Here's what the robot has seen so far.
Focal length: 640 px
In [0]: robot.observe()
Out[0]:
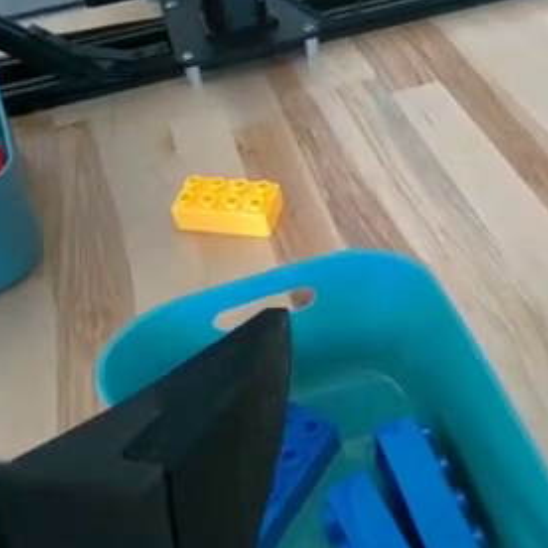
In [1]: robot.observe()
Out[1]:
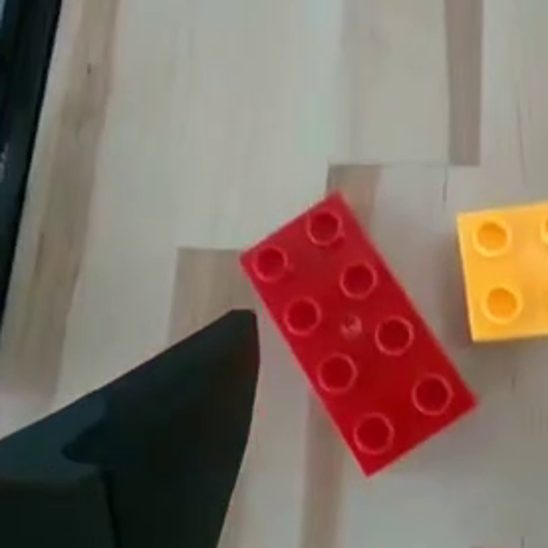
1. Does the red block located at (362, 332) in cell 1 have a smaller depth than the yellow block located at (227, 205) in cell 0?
Yes.
